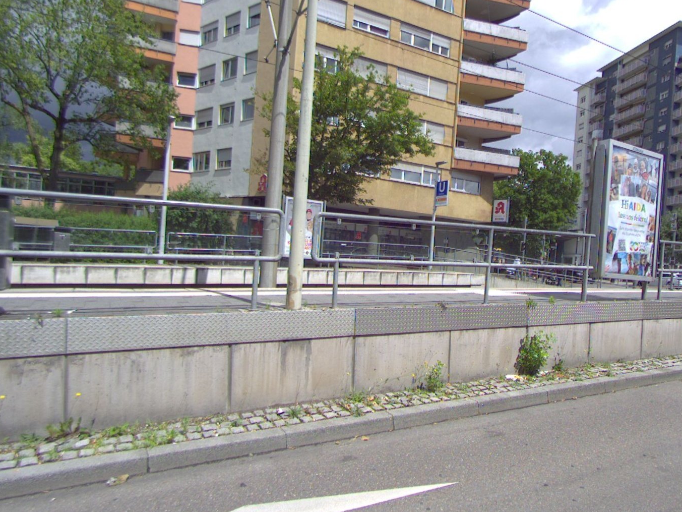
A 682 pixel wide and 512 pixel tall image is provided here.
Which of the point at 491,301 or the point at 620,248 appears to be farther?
the point at 620,248

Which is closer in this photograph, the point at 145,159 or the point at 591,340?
the point at 591,340

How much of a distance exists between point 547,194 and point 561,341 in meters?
37.3

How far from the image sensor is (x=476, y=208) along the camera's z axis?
3371cm

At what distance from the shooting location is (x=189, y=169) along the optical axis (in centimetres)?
3466

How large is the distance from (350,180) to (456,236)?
1306cm

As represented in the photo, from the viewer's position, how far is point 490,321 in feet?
18.8

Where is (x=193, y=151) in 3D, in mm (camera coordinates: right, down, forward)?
(-9989, -6872, 34846)

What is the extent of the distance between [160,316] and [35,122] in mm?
33376

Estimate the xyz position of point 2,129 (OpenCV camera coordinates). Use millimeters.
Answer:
(-20422, -7351, 31950)

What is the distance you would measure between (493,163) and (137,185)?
2439 cm

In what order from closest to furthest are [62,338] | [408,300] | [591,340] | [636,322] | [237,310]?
1. [62,338]
2. [237,310]
3. [408,300]
4. [591,340]
5. [636,322]

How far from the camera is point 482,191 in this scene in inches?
1335

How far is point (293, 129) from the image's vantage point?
4703mm

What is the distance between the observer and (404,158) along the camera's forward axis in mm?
31300

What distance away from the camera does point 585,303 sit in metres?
6.45

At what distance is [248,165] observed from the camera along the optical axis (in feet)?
99.3

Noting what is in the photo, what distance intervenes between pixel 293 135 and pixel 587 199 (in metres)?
4.40

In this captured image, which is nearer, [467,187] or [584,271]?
[584,271]

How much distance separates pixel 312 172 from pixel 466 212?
13011mm

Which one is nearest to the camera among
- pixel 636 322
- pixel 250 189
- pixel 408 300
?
pixel 408 300

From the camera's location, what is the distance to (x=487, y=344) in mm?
5659

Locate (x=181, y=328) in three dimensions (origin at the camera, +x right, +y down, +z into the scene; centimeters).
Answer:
(-129, 56, 416)
